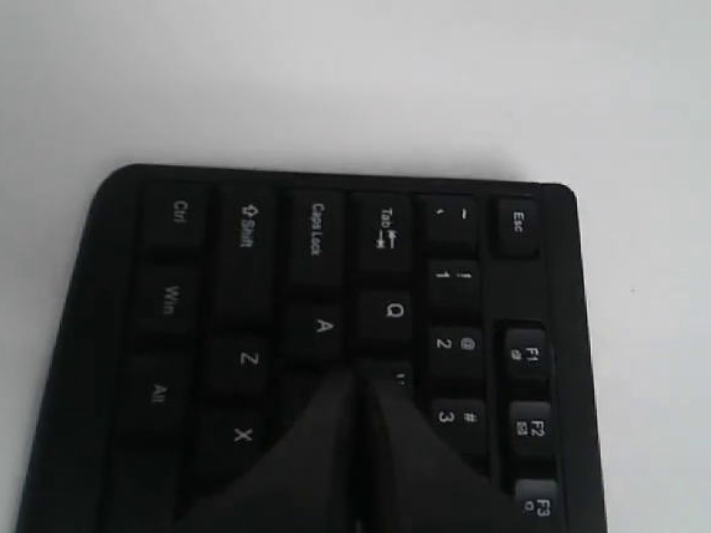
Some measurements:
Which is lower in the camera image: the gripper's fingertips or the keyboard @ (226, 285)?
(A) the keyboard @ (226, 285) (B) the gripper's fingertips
B
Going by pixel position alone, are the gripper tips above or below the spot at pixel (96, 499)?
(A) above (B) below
A
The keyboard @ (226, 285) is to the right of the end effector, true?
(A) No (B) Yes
A
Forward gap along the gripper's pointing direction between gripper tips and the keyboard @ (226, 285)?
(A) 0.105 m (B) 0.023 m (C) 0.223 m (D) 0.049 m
D
